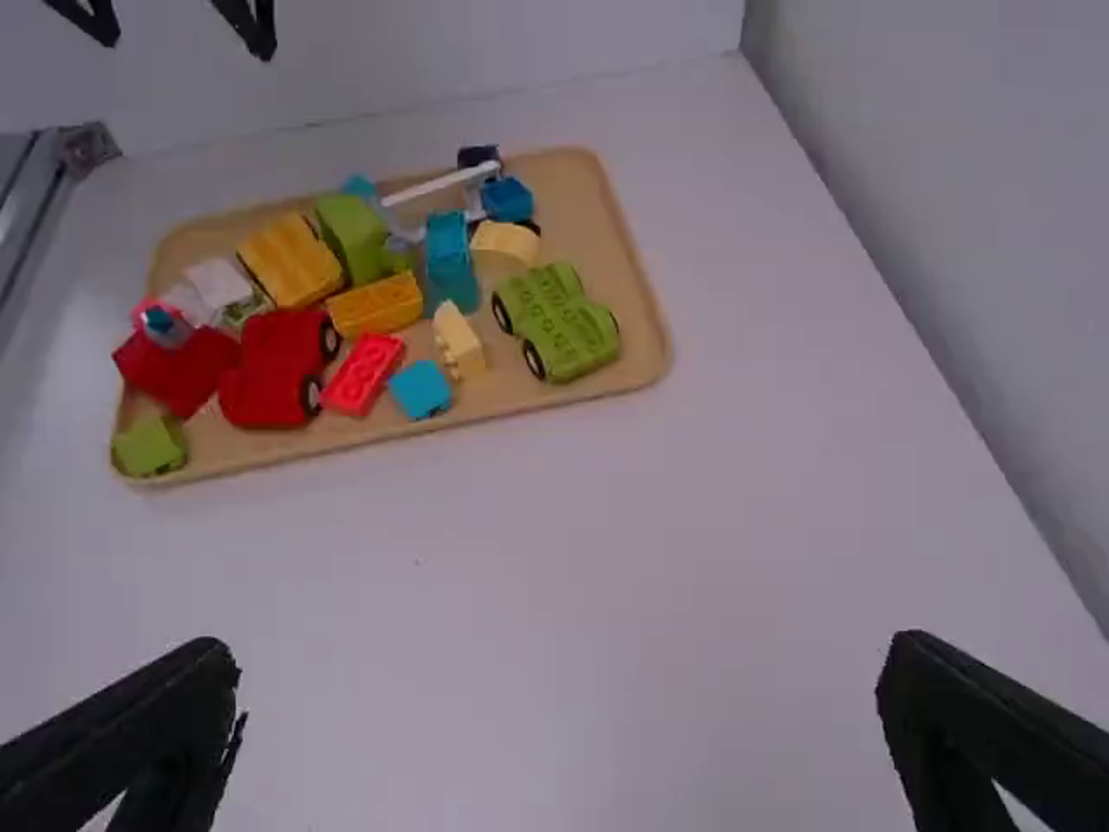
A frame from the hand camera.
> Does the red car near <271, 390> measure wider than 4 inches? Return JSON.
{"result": false}
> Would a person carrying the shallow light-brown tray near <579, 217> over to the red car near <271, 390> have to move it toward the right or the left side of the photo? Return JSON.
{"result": "left"}
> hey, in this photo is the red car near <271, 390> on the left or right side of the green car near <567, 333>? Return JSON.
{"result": "left"}
